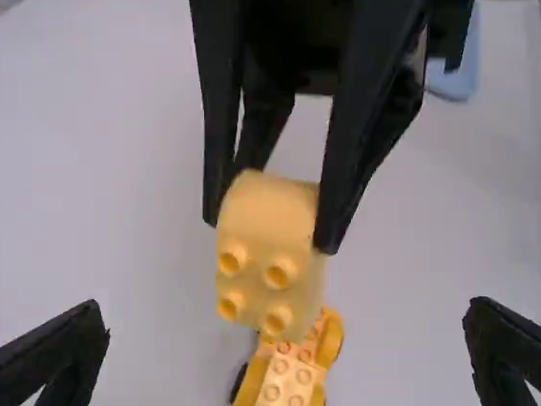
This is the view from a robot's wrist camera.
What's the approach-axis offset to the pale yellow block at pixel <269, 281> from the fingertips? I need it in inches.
approximately 0.6 in
